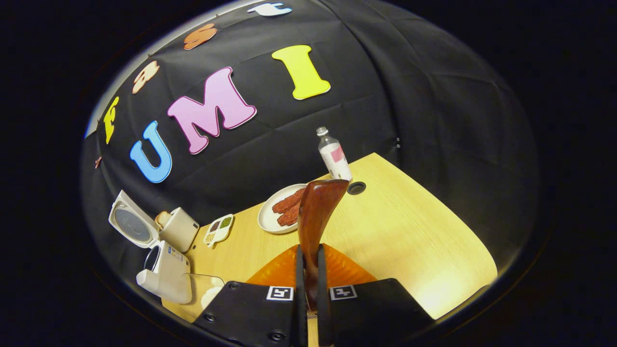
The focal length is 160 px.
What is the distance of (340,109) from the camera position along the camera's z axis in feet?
1.832

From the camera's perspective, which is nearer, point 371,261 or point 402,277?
point 402,277

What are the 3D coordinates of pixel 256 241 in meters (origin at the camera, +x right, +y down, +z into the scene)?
(-0.152, 0.206, 0.382)

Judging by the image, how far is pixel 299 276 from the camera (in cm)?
7.9

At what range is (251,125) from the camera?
1.731 feet

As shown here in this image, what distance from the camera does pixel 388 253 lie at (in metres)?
0.202

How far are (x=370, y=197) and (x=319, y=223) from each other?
277 mm

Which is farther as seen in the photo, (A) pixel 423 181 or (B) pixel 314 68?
(A) pixel 423 181

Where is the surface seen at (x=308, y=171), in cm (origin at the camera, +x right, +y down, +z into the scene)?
(-0.4, -2.8, 65.1)

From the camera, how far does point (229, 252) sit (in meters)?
0.376

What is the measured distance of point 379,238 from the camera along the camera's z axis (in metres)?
0.239

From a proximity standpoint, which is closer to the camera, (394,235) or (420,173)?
(394,235)

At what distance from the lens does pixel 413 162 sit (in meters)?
0.639

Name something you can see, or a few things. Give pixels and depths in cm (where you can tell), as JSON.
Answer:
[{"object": "white box-like appliance", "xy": [178, 230]}, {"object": "clear rice container", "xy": [207, 289]}, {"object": "table", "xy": [409, 231], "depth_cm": 21.6}, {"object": "cooker", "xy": [164, 274]}]

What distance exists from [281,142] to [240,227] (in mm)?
392

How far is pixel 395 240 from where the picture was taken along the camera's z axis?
0.217m

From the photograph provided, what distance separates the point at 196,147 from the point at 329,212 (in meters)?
0.666

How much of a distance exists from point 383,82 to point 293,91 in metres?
0.421
